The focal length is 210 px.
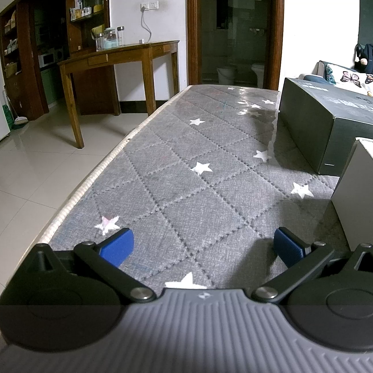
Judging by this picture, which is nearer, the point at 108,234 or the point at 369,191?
the point at 369,191

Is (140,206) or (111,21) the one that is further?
(111,21)

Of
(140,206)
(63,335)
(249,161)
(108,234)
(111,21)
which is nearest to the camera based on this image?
(63,335)

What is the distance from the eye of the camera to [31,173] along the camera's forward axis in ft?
5.009

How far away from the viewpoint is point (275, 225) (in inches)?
6.66

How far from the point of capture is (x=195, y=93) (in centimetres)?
47.7

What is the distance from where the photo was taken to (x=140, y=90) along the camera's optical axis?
2125mm

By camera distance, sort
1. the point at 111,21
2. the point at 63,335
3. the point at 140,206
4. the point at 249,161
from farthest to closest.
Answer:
1. the point at 111,21
2. the point at 249,161
3. the point at 140,206
4. the point at 63,335

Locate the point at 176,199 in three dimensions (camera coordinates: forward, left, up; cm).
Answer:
(20.2, 0.9, -1.2)

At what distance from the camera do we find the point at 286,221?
171 millimetres

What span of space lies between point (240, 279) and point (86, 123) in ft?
8.275

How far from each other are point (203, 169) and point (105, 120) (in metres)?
2.325

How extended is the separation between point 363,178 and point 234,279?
12.7 centimetres

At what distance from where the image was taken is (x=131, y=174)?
238 millimetres

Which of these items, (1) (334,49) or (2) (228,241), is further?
(1) (334,49)

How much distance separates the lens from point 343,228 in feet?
0.505

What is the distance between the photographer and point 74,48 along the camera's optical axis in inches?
77.32

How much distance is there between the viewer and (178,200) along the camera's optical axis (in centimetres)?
20.1

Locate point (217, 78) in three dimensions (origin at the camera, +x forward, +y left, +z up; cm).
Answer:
(319.9, -48.5, 177.8)

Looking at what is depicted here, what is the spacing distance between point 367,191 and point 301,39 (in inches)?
82.25

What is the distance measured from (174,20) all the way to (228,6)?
65.98 inches

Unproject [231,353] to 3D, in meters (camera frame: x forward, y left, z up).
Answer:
(0.036, -0.009, -0.037)

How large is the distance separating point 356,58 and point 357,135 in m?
2.191
